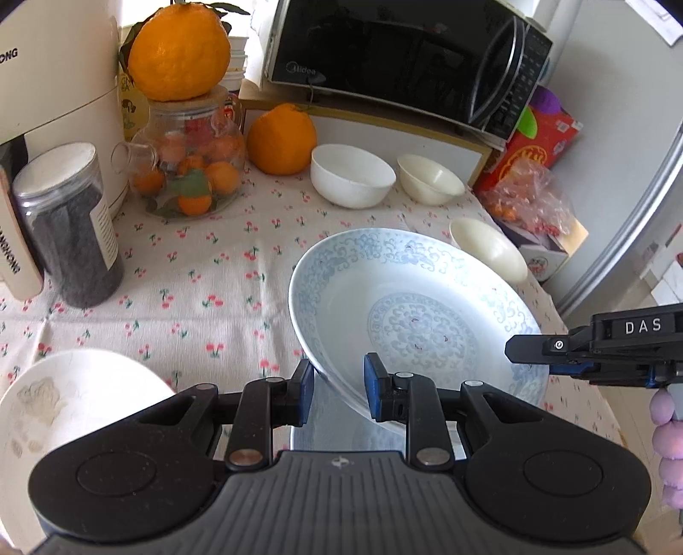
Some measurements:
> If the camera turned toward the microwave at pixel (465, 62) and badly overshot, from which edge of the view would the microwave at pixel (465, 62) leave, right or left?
left
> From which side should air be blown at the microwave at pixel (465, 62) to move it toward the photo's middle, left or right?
right
